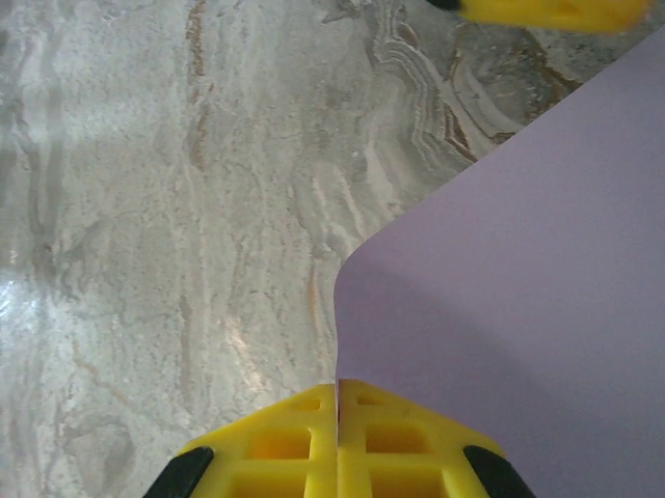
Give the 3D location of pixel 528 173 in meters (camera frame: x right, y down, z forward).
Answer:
(0.066, -0.026, 0.136)

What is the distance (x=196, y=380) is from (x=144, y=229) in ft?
0.25

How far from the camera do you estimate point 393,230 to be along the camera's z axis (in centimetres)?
14.7

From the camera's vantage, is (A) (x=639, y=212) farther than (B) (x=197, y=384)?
No

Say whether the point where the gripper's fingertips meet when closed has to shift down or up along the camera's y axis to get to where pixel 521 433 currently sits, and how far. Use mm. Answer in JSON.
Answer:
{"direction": "down", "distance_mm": 19}

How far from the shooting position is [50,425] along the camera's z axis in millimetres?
175

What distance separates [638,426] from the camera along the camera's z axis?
10.9 centimetres

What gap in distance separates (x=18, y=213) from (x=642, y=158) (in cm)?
28.8

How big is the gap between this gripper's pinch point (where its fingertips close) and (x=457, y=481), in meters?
0.04

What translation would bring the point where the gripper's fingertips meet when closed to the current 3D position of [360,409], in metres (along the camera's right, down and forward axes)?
(0.004, -0.005, -0.017)

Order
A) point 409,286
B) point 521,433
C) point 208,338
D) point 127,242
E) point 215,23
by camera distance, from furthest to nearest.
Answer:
1. point 215,23
2. point 127,242
3. point 208,338
4. point 409,286
5. point 521,433

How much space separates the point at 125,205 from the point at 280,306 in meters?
0.10

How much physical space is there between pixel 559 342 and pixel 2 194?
28.7 centimetres

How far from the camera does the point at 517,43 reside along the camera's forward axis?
0.15m

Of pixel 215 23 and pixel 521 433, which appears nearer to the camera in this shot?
pixel 521 433

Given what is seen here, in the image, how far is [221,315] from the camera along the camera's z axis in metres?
0.16

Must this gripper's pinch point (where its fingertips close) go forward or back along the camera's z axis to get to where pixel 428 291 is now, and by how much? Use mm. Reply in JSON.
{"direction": "forward", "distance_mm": 44}

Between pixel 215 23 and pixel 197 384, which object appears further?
pixel 215 23

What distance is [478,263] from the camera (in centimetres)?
13.4

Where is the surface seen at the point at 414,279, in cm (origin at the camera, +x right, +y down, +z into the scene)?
(2.8, 1.0, 14.0)

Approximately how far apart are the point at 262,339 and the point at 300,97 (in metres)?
0.11

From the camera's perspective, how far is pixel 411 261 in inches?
5.57

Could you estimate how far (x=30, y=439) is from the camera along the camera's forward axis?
17.6 centimetres

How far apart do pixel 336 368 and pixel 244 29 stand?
6.72 inches

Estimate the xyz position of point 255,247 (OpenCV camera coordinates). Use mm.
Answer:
(-32, -1, 165)

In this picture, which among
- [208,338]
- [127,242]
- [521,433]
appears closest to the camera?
[521,433]

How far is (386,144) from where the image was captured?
0.16 meters
